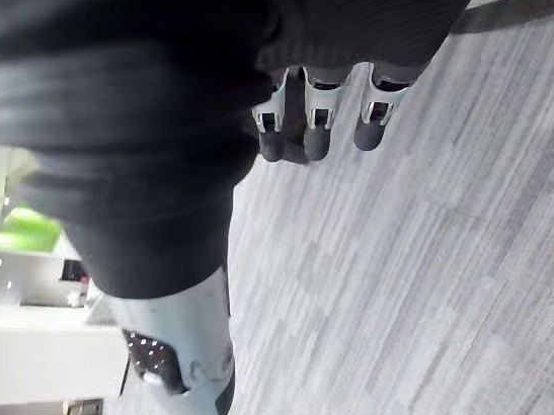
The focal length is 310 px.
camera to the spot at (387, 173) distance pls
(in cm)
Answer:
89.9
The spot at (346, 55) and the spot at (543, 381): how much farther off is the second one? (in cm)
Answer:
43.3
What's farther from the viewpoint: the spot at (377, 125) or the spot at (268, 299)?
Answer:
spot at (268, 299)
What is the depth value of the spot at (177, 210)? (in cm)
Answer:
4.6
depth of the spot at (384, 337)
(in cm)
Answer:
79.5
